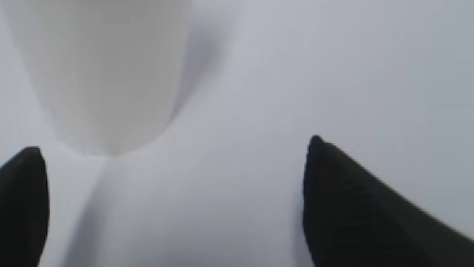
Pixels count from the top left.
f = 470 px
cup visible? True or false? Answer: True.
